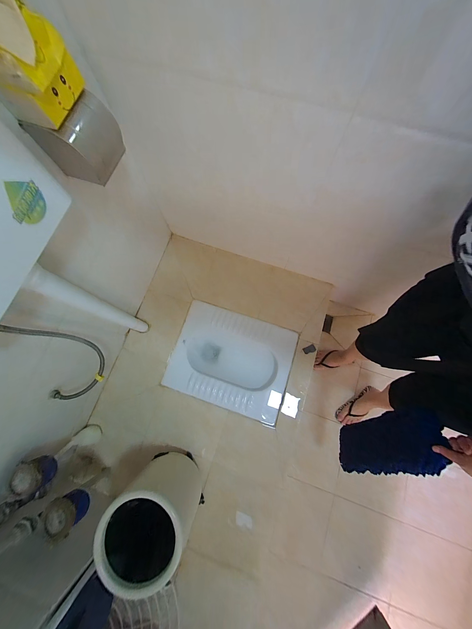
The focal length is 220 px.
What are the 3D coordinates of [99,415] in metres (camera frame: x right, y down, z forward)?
(-0.596, 0.440, 0.964)

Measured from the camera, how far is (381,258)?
0.80m

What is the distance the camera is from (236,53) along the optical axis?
1.309ft

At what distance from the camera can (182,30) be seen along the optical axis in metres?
0.42

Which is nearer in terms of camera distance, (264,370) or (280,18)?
(280,18)

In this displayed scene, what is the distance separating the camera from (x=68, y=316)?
2.310 feet

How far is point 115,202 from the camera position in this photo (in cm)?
77.3

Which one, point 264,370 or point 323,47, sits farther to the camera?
point 264,370

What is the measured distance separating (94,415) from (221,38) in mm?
1241

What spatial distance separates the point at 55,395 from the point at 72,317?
10.48 inches

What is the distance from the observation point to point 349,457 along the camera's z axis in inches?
31.40

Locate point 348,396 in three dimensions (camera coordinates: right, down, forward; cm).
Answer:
(59.3, 43.5, 116.2)

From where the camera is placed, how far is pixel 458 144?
1.386 feet

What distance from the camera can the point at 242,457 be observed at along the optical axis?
3.222 ft

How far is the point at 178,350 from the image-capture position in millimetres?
1060

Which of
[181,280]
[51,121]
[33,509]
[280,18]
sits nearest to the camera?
[280,18]

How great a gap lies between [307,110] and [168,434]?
115.8cm

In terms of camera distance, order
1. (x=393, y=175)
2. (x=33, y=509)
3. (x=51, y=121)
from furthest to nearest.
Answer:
(x=33, y=509), (x=393, y=175), (x=51, y=121)

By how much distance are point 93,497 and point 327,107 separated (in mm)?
1423

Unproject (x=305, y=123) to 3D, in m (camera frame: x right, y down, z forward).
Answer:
(0.150, -0.416, 0.479)

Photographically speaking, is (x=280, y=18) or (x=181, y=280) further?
(x=181, y=280)

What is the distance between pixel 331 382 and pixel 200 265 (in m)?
0.92

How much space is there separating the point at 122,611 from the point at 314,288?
5.142ft
